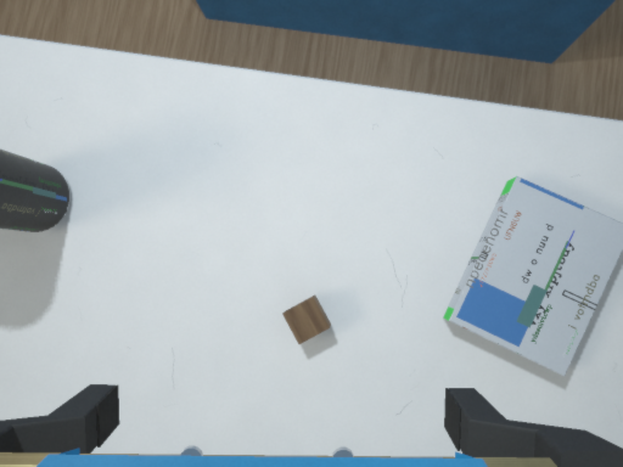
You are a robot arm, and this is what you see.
Measured from the camera, the block at pixel (307, 319) is 33 centimeters away.
The distance between the camera and the box at pixel (537, 274) comes out to 33 centimeters.
Judging by eye, point (338, 119) is 37 centimeters from the camera.
Looking through the camera, point (68, 112) is about 38 centimeters away.
As the crow flies, the block at pixel (307, 319) to point (0, 220) is 21 centimeters.
